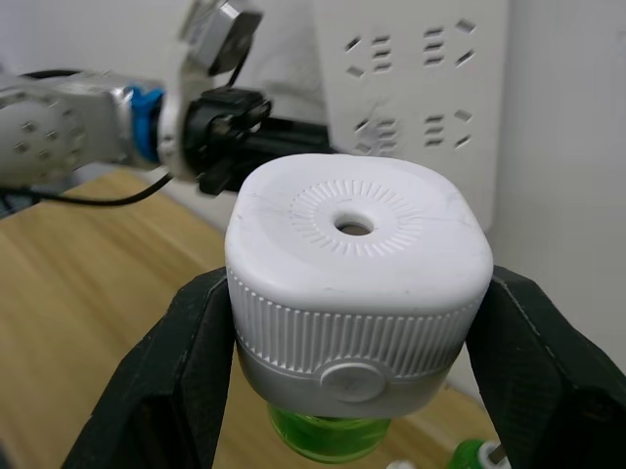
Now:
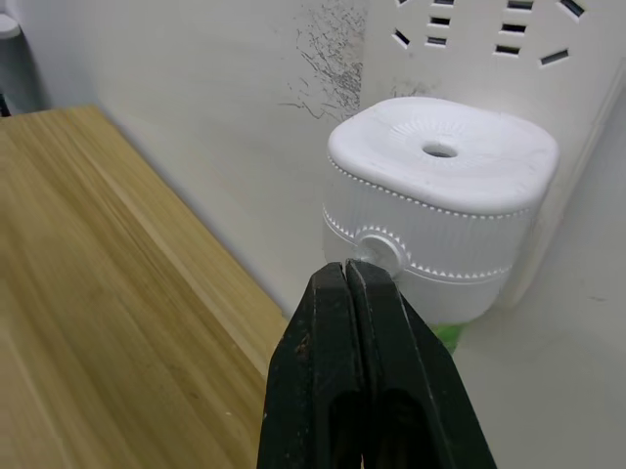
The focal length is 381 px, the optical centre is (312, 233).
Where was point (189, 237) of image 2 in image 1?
hidden
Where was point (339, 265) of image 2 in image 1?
on the gripper
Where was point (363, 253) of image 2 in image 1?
moved
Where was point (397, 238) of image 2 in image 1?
moved
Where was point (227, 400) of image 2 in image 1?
hidden
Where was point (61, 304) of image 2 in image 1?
[143, 325]
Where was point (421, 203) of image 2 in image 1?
moved
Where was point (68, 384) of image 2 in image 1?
hidden
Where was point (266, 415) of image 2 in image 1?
on the gripper
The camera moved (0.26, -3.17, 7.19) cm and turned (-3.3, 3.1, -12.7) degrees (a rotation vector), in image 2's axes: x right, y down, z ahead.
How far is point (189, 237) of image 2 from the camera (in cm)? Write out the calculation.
Same point in image 1: hidden, so can't triangulate
Estimated depth ≈ 40.8 cm
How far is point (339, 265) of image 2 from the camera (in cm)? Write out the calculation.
Same point in image 1: it moves with the camera, so can't triangulate
Estimated depth ≈ 8.4 cm
